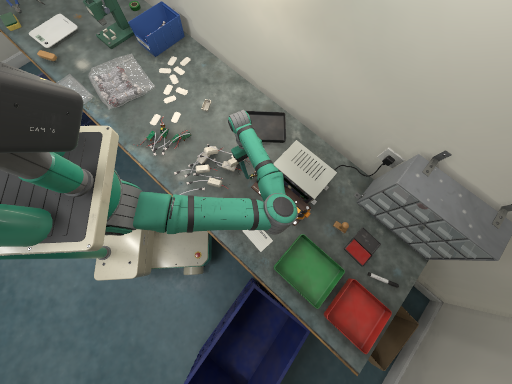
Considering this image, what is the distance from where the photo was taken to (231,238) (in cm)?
98.6

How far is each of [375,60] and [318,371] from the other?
185.2cm

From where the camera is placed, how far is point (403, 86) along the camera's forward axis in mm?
707

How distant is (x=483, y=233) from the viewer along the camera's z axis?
0.739 m

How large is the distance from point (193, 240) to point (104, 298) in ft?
2.603

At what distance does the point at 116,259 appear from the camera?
1253mm

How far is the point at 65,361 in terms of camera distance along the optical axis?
1446 millimetres

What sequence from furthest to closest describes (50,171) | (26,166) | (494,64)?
1. (494,64)
2. (50,171)
3. (26,166)

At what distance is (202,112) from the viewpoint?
116.7cm

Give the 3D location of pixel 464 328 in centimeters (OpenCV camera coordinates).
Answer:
(128.4, 84.1, 133.4)

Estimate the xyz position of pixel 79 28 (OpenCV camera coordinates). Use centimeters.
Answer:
(-105.1, -97.3, 129.0)

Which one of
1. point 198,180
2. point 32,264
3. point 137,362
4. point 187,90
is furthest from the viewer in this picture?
point 32,264

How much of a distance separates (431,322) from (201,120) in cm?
204.8

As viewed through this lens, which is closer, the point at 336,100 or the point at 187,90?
the point at 336,100

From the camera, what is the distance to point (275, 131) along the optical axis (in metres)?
1.152

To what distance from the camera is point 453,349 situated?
4.263ft

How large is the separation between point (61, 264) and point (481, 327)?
2.795 metres

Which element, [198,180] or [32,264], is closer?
[198,180]

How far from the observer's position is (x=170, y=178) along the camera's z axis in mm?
1052

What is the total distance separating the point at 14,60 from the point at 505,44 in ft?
10.955

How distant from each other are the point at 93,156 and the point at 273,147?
85.8cm

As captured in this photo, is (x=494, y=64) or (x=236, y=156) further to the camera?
(x=236, y=156)

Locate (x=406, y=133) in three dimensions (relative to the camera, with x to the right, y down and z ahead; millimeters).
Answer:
(569, -221, 819)
